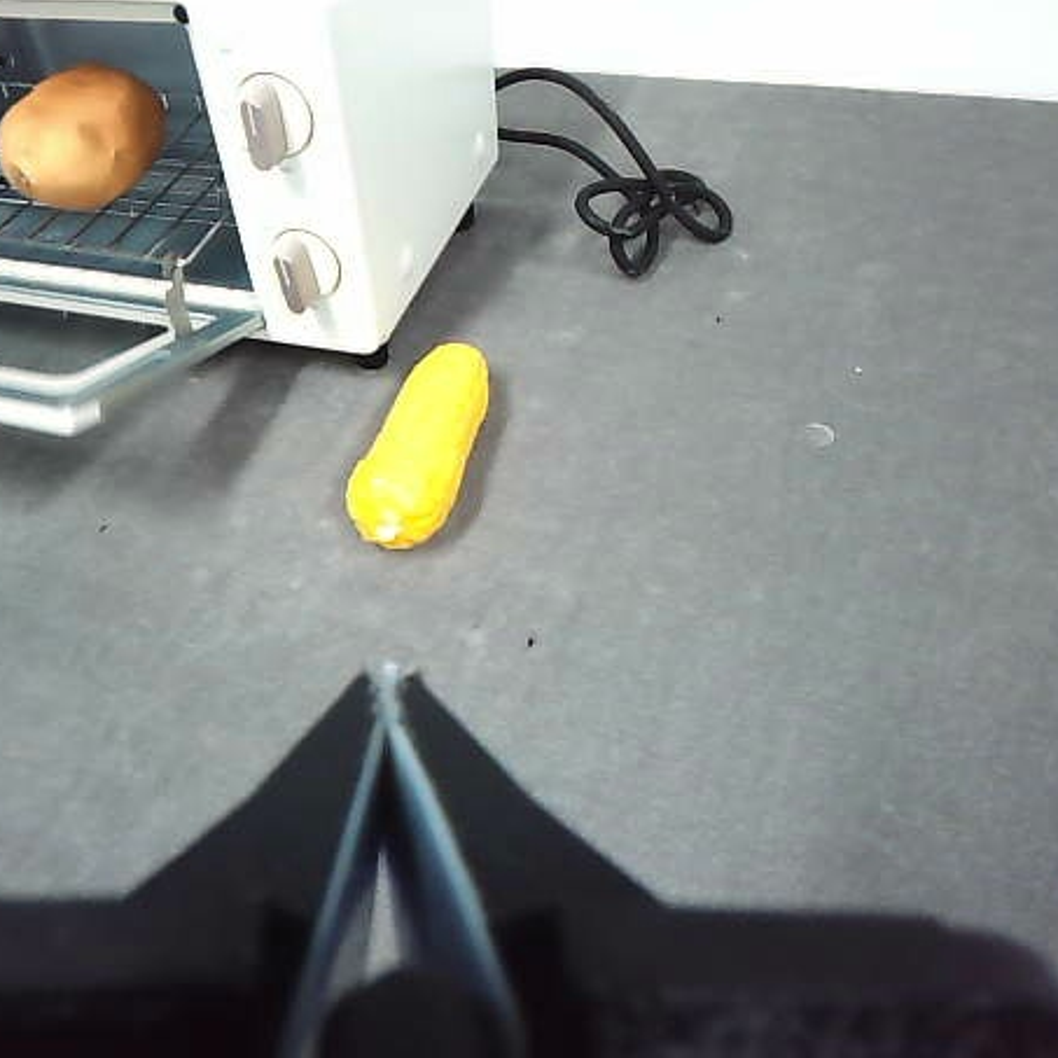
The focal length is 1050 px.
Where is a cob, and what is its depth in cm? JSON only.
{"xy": [421, 447], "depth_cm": 46.5}
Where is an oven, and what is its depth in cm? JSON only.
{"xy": [353, 78], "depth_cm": 45.0}
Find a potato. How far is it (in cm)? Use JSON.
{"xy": [80, 136], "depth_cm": 50.0}
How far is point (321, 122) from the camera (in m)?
0.45
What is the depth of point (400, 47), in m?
0.49
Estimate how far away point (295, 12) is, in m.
0.42
